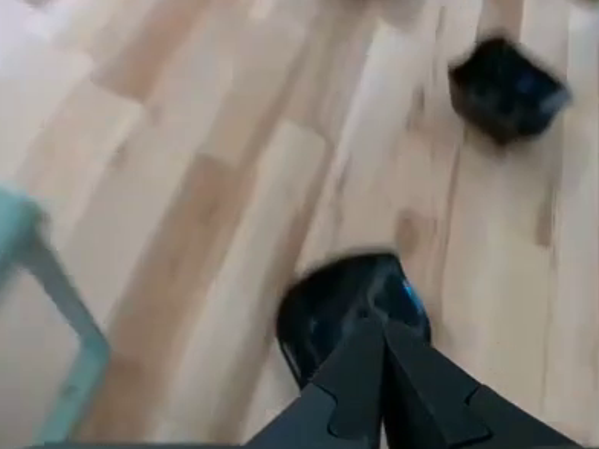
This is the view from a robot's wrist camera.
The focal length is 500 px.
(1) What's the minimum gripper opening that fits around the wavy black dish at <509, 96> in inches? Number only.
Solution: 3.3
